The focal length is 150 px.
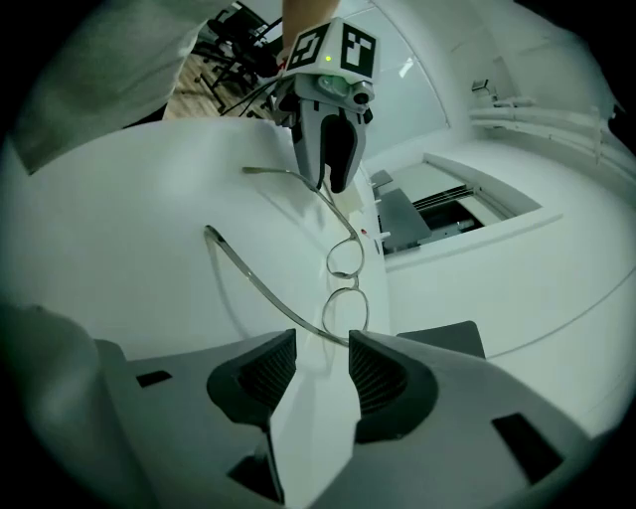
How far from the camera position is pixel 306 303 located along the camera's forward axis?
0.521ft

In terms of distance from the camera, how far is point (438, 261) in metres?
0.609

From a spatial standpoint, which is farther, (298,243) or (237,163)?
(298,243)

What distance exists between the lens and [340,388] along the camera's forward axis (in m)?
0.163

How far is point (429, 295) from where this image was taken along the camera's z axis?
0.532 meters

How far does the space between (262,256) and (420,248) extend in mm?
815

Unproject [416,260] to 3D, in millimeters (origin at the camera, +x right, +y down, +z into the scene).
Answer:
(477, 20, 676)

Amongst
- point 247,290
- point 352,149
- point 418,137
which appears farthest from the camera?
point 418,137

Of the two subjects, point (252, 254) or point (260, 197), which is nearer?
point (252, 254)

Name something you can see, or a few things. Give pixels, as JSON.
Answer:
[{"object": "glasses", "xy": [343, 273]}]

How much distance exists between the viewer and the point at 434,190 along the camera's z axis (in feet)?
4.386

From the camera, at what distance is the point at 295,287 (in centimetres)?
15.2

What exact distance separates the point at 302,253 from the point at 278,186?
0.087 meters

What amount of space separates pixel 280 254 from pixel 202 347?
4.01 inches

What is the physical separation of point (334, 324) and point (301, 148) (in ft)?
0.730

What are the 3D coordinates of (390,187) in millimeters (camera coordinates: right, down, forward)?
(980, -989, 1914)

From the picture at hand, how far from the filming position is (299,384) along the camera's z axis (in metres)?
0.116

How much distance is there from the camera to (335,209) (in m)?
0.300
